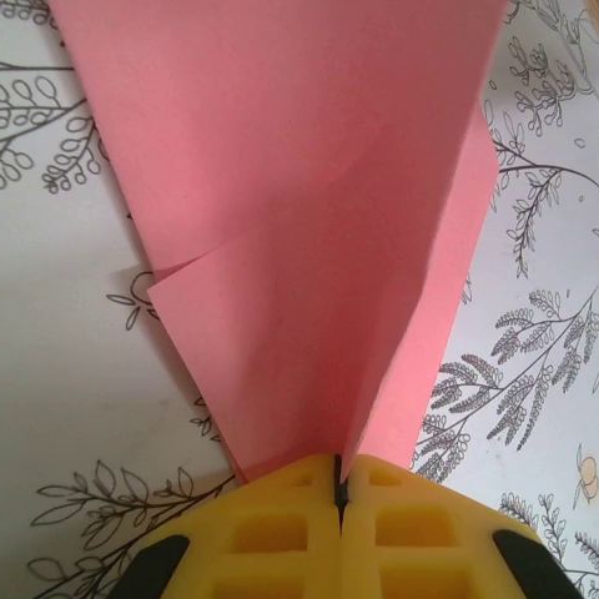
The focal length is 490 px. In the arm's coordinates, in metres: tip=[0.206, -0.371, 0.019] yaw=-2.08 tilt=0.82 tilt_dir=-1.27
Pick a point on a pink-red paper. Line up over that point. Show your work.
Pink-red paper: pixel (302, 250)
Going straight down, the gripper lands at: (326, 473)
Offset right in the image: about -0.007 m
Offset up in the image: about 0.044 m
Image right, in the arm's axes = (cos(yaw), sin(yaw)) = (cos(-2.08), sin(-2.08)) = (-0.487, -0.873)
Image up, in the arm's axes = (-sin(yaw), cos(yaw)) = (0.873, -0.487)
Move = offset right * image right + offset up * image up = -0.007 * (-0.487, -0.873) + 0.044 * (0.873, -0.487) = (0.042, -0.015) m
Goal = tip + move = (0.206, -0.371) + (0.042, -0.015) = (0.248, -0.386) m
Length of the move = sqrt(0.042^2 + (-0.015)^2) = 0.045 m
Lined up before the move (within 0.02 m)? 0.045 >= 0.02, so no
